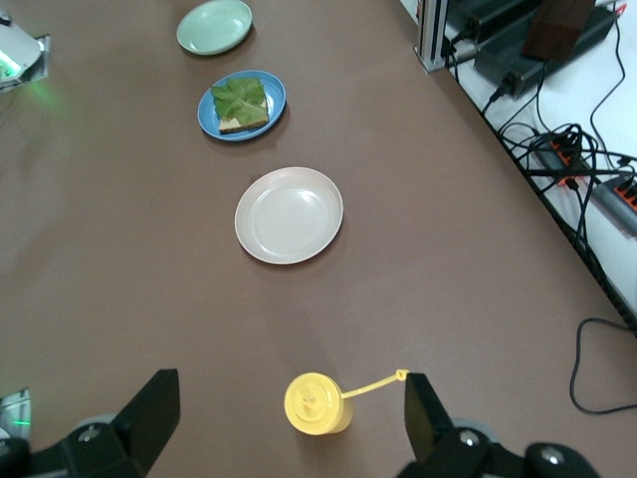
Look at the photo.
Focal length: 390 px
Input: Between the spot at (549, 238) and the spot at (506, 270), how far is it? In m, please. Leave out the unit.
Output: 0.093
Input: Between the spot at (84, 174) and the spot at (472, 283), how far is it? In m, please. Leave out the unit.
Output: 0.830
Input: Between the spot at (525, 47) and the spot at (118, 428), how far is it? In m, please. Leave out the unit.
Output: 0.861
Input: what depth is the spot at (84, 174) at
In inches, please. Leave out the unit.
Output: 33.4
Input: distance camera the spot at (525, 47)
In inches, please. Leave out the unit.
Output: 28.3
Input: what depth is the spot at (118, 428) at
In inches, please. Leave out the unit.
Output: 4.4
